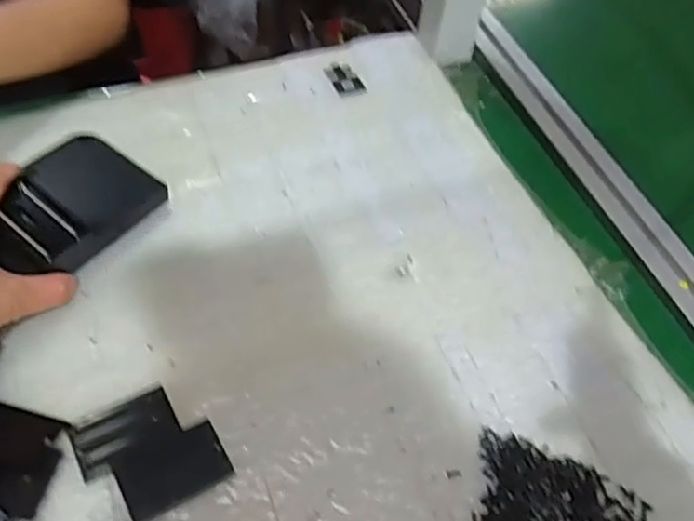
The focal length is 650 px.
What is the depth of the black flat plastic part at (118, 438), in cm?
35.8
